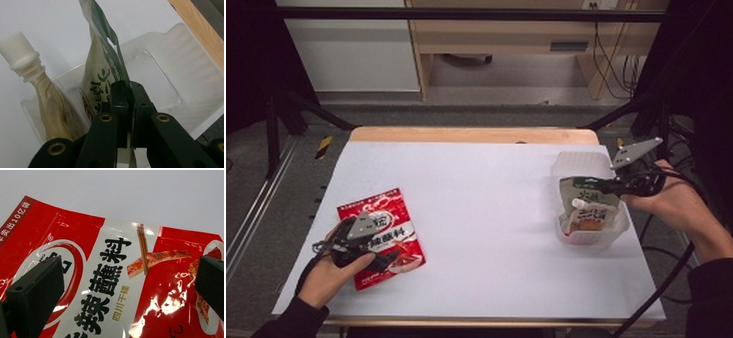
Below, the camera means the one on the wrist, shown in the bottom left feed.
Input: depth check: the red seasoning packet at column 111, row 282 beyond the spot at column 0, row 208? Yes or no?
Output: no
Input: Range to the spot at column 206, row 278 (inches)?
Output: 3.2 in
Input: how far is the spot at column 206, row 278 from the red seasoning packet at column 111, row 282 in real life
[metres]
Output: 0.068 m
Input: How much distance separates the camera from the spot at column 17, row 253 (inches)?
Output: 6.0 in
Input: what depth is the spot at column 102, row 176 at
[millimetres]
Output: 205 mm
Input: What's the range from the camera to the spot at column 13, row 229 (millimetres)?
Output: 161 mm
